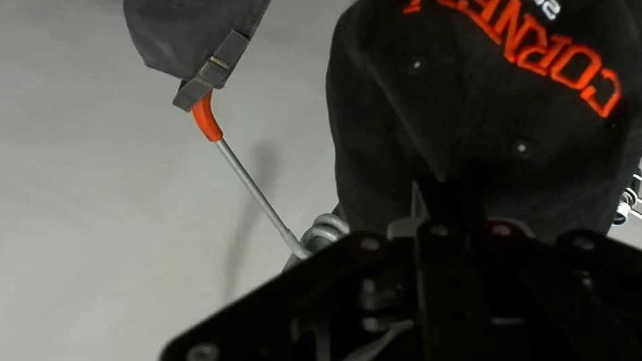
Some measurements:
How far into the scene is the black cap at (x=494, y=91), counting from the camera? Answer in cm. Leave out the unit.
16.2
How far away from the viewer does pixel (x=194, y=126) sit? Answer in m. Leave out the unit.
0.899
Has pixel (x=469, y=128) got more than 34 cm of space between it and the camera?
No
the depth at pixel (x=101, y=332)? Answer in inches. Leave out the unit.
25.9
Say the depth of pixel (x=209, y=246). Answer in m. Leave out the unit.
0.748
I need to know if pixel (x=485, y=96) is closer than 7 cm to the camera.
No
